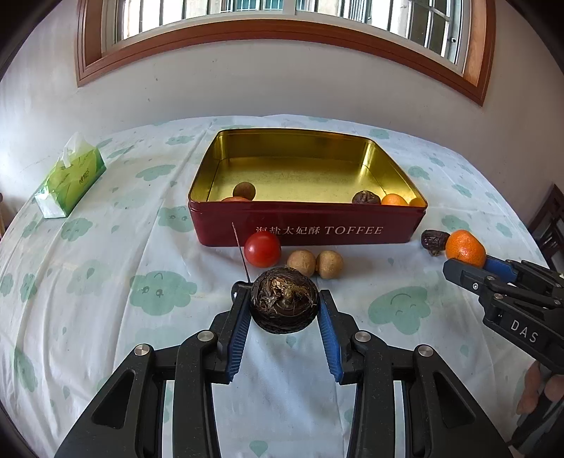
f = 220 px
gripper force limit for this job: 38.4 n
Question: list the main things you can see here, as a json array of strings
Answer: ["open tin", "red tomato", "small orange fruits", "round brown fruits", "dark wrinkled fruits", "green tissue pack", "patterned tablecloth", "window", "black grippers"]

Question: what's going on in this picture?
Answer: black grippers reach over a table with a pale patterned cloth, where an open tin and several small round fruits are laid out.

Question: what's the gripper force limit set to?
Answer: 38.4 n

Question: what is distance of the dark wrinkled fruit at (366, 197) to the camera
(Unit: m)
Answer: About 0.232 m.

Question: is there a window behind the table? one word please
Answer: yes

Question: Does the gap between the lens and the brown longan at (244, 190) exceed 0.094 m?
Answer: Yep.

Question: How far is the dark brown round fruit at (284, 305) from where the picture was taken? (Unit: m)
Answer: About 0.103 m.

